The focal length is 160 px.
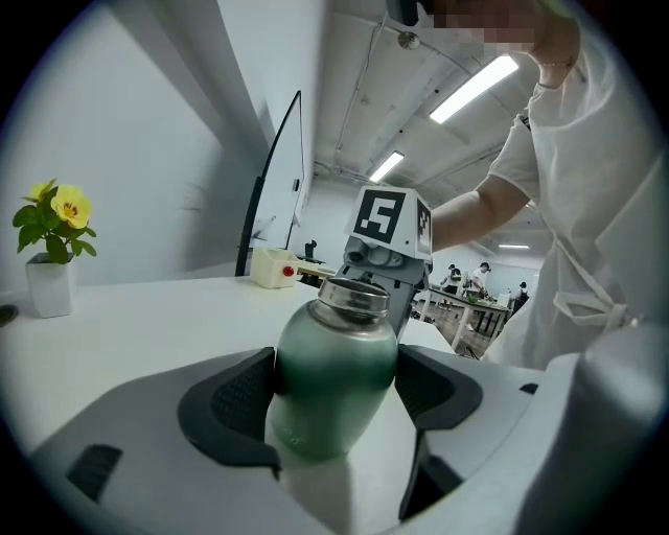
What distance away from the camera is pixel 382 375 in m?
0.08

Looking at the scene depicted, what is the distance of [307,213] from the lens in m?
4.42

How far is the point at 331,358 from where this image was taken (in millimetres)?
77

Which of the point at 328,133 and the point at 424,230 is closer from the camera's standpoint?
the point at 424,230

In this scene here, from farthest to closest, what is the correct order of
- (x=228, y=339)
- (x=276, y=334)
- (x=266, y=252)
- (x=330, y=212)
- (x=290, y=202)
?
1. (x=330, y=212)
2. (x=290, y=202)
3. (x=266, y=252)
4. (x=276, y=334)
5. (x=228, y=339)

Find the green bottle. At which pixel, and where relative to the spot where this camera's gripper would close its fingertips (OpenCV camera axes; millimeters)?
(335, 365), offset (-8, -2, -34)

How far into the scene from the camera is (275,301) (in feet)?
1.11

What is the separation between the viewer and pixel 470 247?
14.490ft

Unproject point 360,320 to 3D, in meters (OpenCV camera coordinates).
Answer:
(0.014, 0.028, 0.083)

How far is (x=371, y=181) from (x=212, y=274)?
4177 mm

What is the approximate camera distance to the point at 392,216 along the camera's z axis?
0.469 feet

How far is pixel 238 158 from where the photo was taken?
2.550 ft

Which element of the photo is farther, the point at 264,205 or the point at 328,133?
the point at 328,133

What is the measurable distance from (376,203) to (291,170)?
114.8cm

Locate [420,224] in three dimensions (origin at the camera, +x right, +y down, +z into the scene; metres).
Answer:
(0.083, -0.043, 0.137)

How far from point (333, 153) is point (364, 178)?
42.50 inches

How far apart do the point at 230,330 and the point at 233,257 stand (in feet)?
3.76

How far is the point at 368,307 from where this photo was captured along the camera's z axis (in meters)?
0.08
